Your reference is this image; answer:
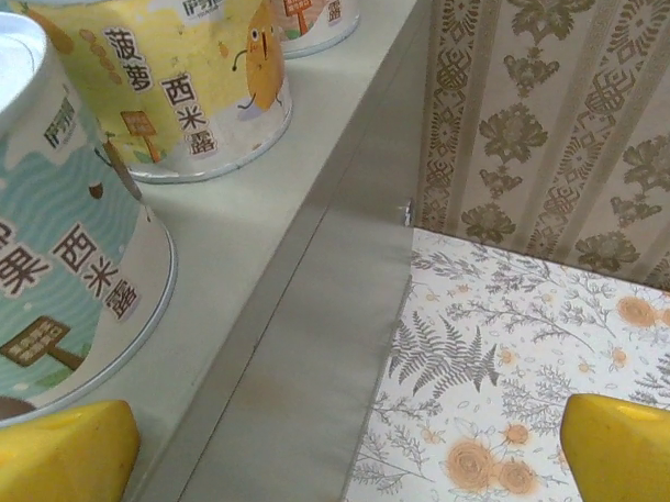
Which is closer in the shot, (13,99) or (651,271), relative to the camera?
(13,99)

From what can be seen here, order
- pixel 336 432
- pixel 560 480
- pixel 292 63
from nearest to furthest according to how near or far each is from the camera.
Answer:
pixel 292 63 < pixel 336 432 < pixel 560 480

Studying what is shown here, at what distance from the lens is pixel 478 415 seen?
1.396 ft

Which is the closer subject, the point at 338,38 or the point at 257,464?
the point at 257,464

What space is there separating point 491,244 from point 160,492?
0.542 meters

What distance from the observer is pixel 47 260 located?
8.3 centimetres

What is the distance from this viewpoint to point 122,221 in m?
0.101

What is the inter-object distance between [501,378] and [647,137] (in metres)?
0.273

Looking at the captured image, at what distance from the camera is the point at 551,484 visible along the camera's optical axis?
0.381m

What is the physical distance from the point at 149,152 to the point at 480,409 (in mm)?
404

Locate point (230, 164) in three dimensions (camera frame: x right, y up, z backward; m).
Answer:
(-0.036, 0.030, -0.150)

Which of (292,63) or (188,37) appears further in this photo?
(292,63)

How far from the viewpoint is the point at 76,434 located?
0.075 metres

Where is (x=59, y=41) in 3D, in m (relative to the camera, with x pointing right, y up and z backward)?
(-0.074, 0.056, -0.116)

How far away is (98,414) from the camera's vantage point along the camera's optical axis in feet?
0.270

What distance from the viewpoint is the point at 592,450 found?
0.082m

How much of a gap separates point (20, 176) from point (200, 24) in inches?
2.63

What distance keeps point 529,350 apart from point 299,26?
16.30 inches

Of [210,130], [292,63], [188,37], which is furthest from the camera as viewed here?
[292,63]

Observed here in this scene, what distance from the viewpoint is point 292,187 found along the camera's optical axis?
144 mm

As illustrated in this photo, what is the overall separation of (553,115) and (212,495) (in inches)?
17.18

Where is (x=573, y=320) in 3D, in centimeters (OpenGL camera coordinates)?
(27.3, -7.9, -48.0)

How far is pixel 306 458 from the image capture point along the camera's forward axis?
225mm
